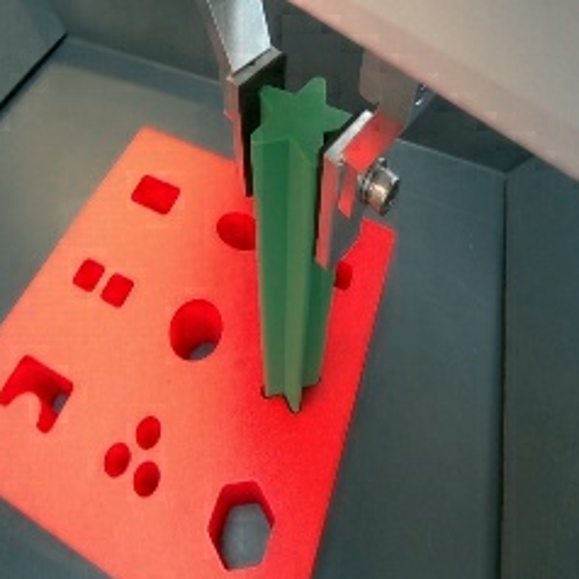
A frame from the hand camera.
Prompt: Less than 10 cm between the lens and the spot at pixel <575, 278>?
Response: No

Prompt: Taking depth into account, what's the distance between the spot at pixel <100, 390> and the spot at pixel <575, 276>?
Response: ~32.5 cm

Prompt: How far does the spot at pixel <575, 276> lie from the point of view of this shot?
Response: ~27.2 cm

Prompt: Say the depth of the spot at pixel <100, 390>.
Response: ~23.1 cm

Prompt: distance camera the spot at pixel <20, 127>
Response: ~39.0 cm

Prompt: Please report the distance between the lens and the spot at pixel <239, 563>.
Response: ~24.1 cm

